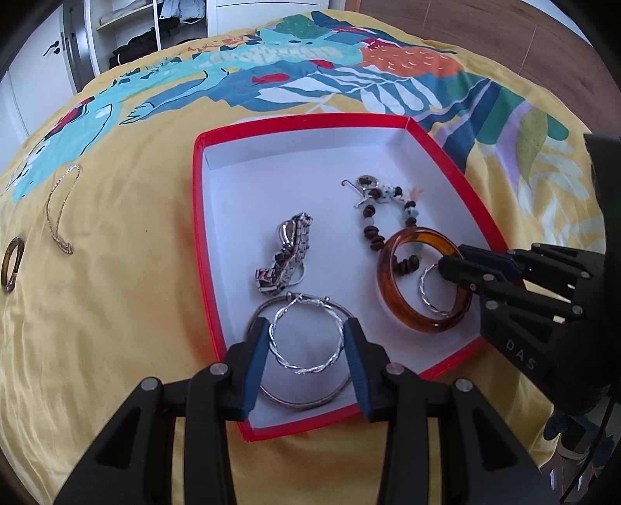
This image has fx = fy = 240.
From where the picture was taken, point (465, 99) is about 28 cm away.
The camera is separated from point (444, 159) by 17 cm.
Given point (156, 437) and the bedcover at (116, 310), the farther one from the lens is the bedcover at (116, 310).
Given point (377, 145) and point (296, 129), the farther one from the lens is point (377, 145).
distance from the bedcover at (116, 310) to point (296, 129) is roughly 20 cm
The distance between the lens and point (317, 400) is 12 cm.
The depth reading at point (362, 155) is 21 cm.
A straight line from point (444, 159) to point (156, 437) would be 25 cm long.
